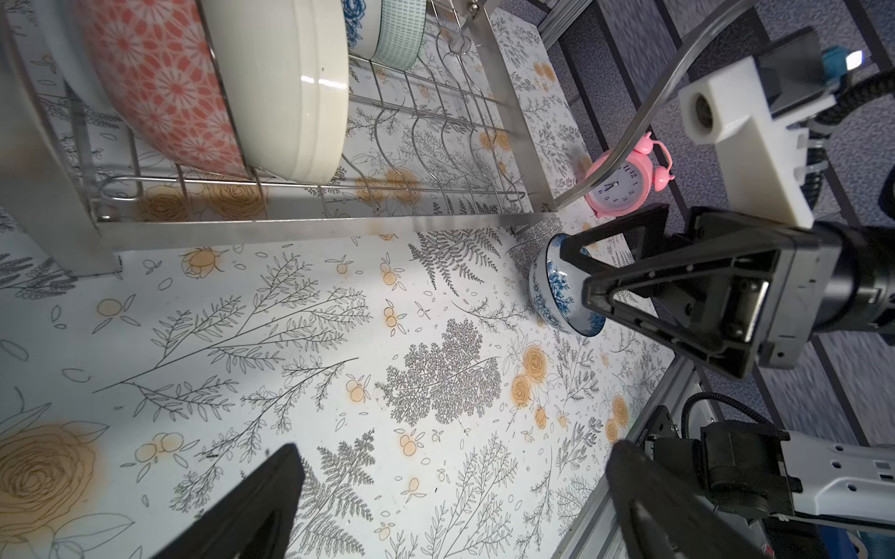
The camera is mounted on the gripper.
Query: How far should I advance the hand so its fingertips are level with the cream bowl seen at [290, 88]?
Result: 10.6cm
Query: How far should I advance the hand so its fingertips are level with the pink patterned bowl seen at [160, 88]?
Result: 8.0cm
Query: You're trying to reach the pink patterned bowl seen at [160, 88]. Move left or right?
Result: left
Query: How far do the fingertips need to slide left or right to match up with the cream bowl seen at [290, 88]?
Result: left 7.5cm
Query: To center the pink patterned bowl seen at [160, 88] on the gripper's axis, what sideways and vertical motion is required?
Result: left 11.5cm / up 9.5cm
